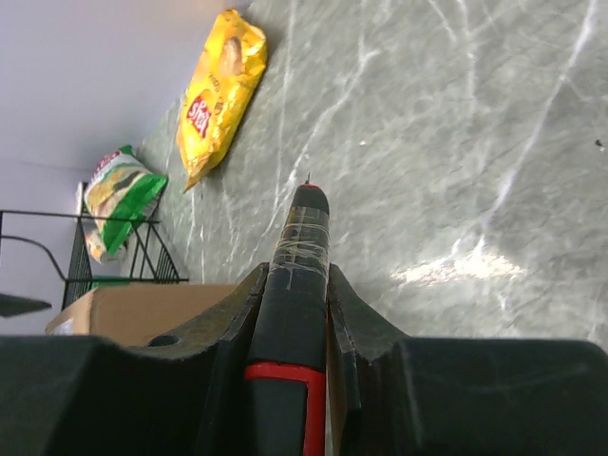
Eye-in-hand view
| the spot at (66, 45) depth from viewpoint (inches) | 22.4 |
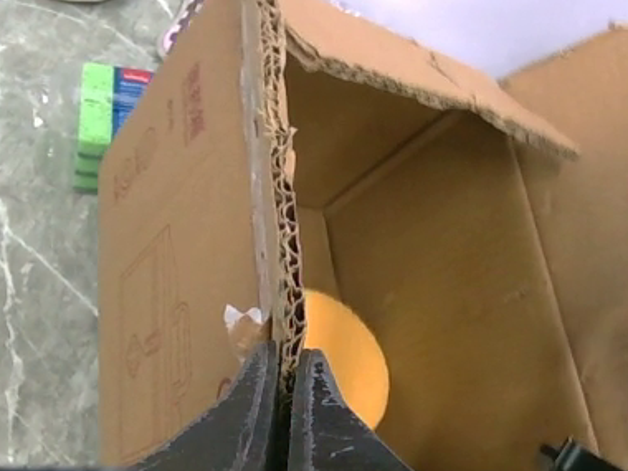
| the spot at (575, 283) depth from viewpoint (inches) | 13.4 |
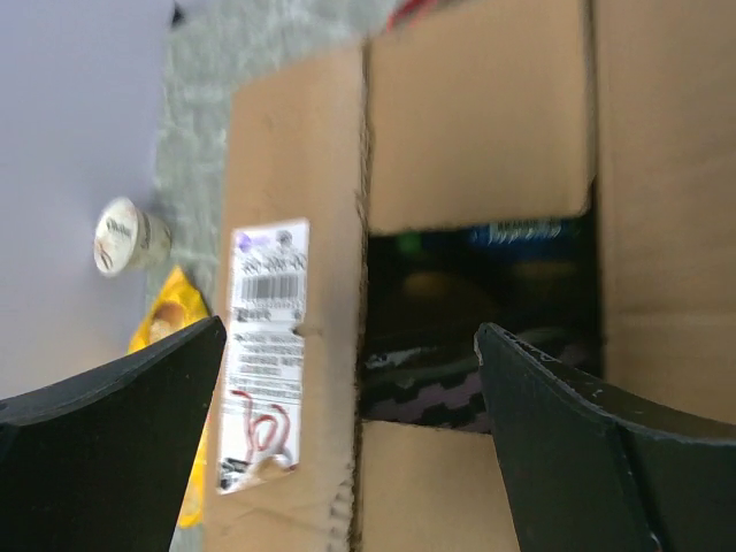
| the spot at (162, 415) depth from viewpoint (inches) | 4.2 |
